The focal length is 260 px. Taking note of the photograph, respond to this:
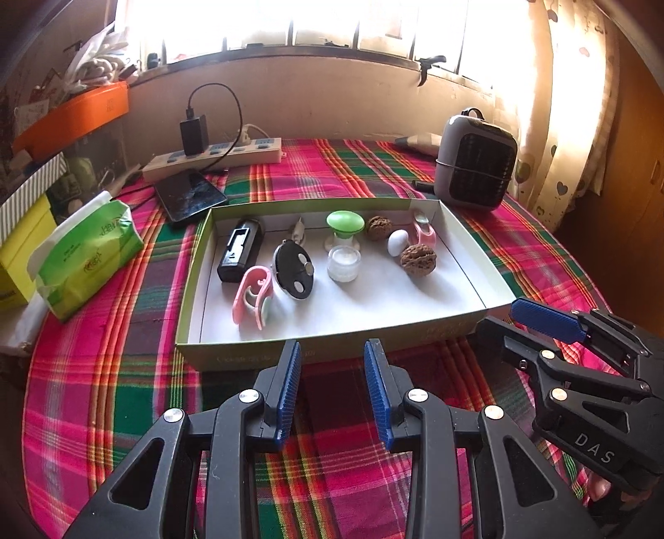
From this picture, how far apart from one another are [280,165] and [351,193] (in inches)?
5.58

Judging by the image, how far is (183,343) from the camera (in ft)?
0.422

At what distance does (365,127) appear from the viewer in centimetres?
52.1

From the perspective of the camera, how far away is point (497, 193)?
294 millimetres

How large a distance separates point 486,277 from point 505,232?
0.166 metres

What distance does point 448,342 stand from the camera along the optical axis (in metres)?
0.178

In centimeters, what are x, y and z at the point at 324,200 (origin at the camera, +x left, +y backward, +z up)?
(0.7, -23.5, 7.7)

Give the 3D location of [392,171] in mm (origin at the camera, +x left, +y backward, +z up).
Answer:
(-103, -396, 188)

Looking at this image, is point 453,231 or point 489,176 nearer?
point 453,231

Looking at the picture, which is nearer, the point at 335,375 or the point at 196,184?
the point at 335,375

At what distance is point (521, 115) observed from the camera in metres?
0.344

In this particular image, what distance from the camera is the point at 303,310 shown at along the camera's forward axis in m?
0.187

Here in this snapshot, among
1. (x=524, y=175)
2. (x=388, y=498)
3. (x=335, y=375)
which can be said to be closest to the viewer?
(x=388, y=498)

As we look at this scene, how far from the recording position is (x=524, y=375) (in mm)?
157

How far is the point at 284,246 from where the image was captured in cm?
18.3

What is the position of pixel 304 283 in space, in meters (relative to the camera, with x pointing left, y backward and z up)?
(0.020, -0.185, -0.001)

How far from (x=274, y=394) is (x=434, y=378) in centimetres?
12.3

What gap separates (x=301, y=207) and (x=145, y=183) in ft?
1.105

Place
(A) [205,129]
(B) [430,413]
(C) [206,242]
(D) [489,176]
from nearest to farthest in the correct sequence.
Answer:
1. (B) [430,413]
2. (C) [206,242]
3. (D) [489,176]
4. (A) [205,129]

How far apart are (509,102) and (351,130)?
39.3cm

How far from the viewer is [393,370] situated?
3.59 inches

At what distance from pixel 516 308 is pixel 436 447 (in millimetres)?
136
